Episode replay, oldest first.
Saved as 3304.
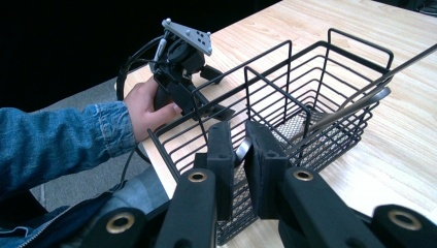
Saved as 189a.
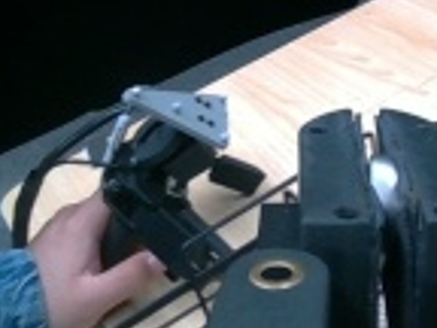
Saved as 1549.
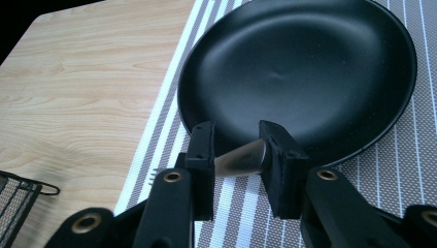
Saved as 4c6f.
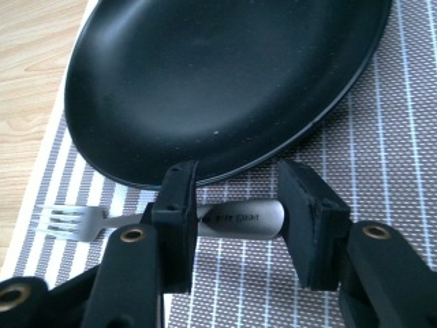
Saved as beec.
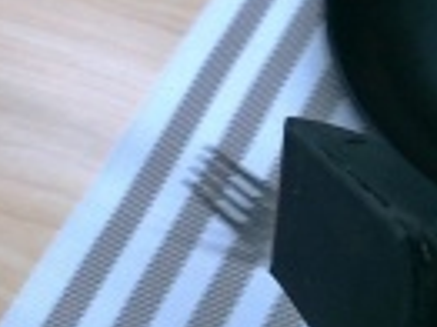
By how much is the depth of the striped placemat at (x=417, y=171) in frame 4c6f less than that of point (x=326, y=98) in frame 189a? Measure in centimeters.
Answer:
46.6 centimeters
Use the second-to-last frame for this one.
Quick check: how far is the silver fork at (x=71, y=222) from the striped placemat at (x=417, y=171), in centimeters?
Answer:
around 20.3 centimeters
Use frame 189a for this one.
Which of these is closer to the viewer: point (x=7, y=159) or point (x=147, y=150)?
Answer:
point (x=147, y=150)
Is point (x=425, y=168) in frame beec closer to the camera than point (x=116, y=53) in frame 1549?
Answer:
yes
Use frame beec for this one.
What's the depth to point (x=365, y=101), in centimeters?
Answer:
around 27.1 centimeters
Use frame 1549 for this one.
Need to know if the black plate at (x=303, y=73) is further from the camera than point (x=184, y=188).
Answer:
yes
